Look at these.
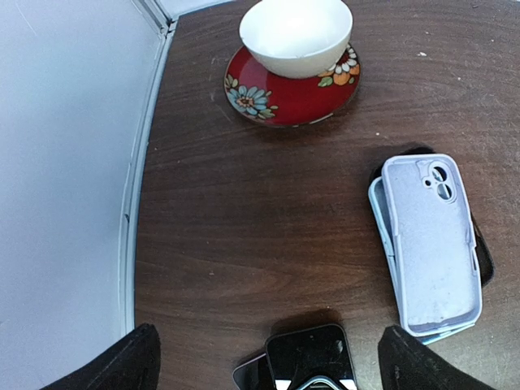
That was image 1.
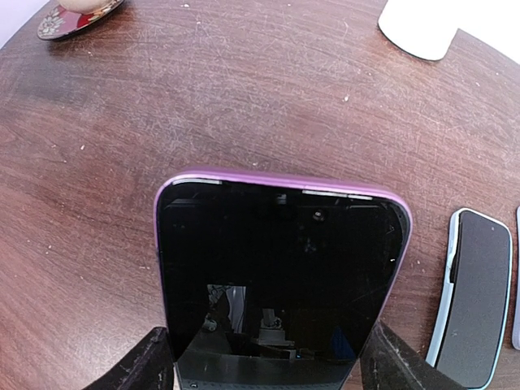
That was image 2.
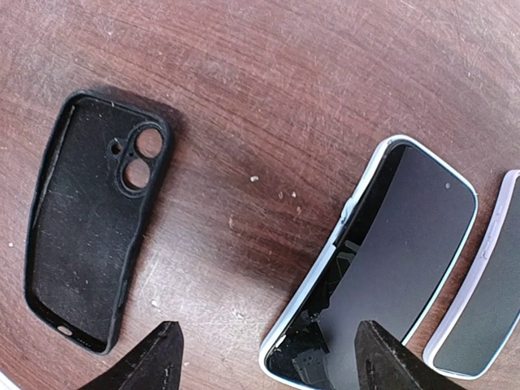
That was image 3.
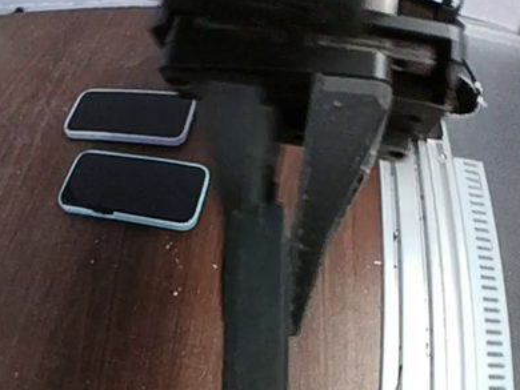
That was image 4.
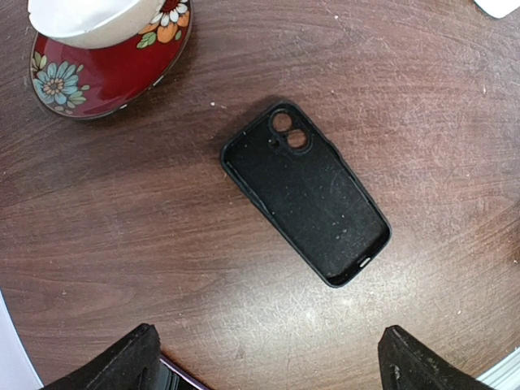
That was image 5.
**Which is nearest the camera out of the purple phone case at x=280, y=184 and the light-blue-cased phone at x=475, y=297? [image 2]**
purple phone case

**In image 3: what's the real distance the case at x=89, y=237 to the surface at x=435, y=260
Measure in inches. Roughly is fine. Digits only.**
8

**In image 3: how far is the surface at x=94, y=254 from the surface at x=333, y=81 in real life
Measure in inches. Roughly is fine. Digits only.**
7

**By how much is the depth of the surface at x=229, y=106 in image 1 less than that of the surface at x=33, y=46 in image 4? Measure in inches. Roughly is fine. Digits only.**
12

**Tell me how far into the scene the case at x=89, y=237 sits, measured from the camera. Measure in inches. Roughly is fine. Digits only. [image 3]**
5

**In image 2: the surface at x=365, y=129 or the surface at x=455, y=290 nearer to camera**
surface at x=455, y=290

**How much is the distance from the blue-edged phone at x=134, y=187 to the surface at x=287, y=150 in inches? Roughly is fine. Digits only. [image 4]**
7

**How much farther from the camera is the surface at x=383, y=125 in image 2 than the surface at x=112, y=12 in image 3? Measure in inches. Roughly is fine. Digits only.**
4

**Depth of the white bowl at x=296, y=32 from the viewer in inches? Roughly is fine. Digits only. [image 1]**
11

